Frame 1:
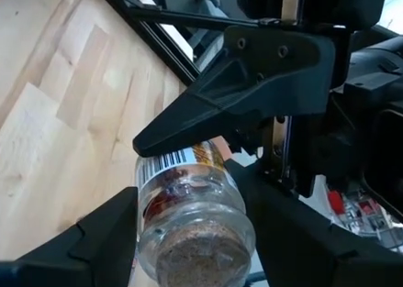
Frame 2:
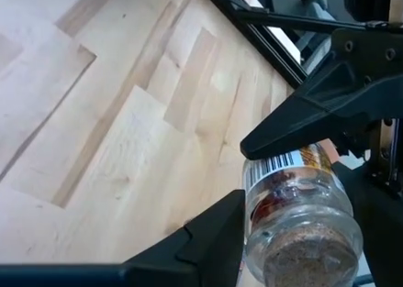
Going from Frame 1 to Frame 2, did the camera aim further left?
Yes

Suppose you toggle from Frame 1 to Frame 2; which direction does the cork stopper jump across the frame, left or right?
Right

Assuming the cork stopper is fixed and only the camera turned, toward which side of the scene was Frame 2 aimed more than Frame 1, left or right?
Left

